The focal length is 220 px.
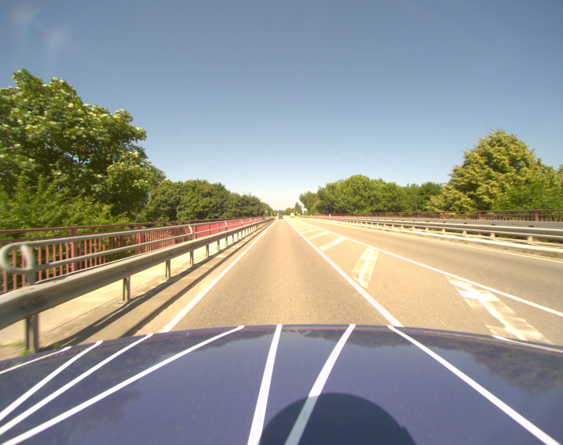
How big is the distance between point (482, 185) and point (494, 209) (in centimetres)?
186

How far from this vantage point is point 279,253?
30.6ft

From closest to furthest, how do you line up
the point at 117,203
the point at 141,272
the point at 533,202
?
the point at 141,272 < the point at 117,203 < the point at 533,202

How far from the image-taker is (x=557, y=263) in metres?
6.19

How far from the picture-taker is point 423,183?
6879 cm

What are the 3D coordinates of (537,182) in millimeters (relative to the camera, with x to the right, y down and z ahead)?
(14547, -2305, 12291)

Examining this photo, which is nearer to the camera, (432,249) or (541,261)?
(541,261)

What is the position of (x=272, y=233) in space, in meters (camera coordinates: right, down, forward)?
(-0.81, 0.97, 18.83)

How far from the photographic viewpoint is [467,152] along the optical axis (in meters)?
16.5

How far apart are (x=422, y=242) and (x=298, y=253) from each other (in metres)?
6.77

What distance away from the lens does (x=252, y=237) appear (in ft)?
49.8

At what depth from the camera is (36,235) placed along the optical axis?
501 cm

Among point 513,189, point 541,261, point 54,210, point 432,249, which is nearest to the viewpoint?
point 54,210

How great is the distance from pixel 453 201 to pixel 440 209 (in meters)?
0.96

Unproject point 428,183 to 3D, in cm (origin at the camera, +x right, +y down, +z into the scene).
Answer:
(4554, -1197, 6658)

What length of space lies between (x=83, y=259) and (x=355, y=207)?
59505 millimetres

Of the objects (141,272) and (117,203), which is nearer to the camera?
(141,272)

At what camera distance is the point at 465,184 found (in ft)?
48.9

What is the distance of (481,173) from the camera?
14.3 meters

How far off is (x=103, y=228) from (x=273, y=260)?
509cm

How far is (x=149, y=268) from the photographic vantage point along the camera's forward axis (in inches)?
166

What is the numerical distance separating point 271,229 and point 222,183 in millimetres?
32478

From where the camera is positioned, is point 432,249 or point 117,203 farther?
point 117,203
